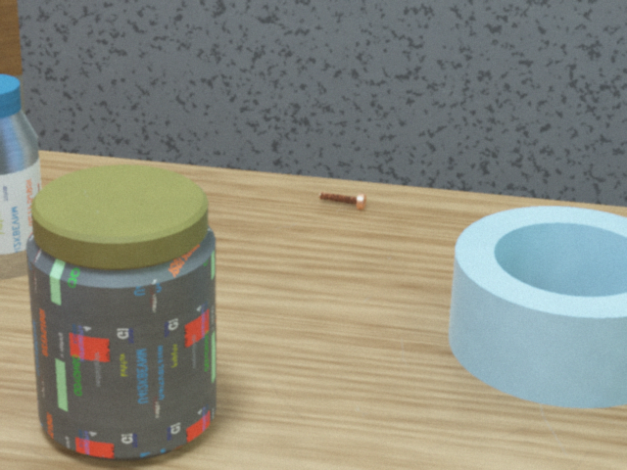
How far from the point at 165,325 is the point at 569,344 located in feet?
0.607

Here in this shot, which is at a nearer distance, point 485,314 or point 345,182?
point 485,314

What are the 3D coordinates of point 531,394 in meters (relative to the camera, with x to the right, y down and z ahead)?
(0.100, 0.073, 0.648)

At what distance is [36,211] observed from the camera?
1.867 feet

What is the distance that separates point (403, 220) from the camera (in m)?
0.813

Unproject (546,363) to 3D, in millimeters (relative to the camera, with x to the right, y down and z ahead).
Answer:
(105, 58, 638)

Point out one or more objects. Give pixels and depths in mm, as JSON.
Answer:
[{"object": "bolt", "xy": [345, 199], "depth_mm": 823}, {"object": "jar", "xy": [122, 310], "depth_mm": 560}]

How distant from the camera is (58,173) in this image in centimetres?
85.7

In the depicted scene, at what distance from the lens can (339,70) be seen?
46.81 inches

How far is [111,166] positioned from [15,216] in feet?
0.444

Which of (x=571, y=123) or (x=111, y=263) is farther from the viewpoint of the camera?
(x=571, y=123)

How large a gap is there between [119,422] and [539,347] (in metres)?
0.191

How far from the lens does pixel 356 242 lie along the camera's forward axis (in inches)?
30.98

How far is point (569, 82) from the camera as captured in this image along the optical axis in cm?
115.9

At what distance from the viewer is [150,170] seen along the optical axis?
60.6 centimetres

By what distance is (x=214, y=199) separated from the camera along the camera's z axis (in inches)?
32.74

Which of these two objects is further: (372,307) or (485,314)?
(372,307)

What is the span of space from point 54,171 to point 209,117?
14.99 inches
